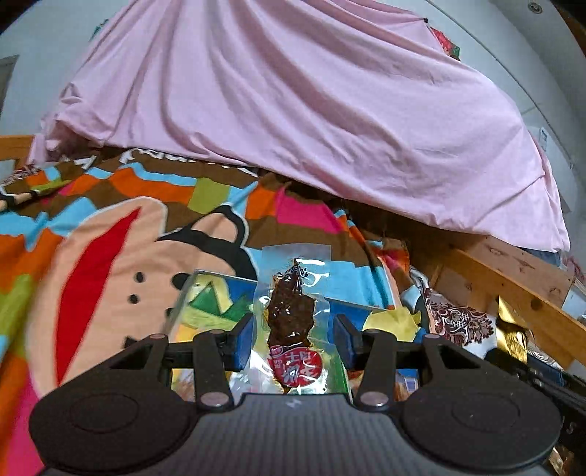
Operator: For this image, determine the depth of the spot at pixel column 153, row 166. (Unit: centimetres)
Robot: 46.4 cm.
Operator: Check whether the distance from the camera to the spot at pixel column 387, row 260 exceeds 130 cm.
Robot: Nope.
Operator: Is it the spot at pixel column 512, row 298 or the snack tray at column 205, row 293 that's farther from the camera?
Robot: The spot at pixel column 512, row 298.
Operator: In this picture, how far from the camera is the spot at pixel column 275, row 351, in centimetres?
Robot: 13.8 cm.
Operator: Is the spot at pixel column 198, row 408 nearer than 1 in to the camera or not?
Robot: Nope.
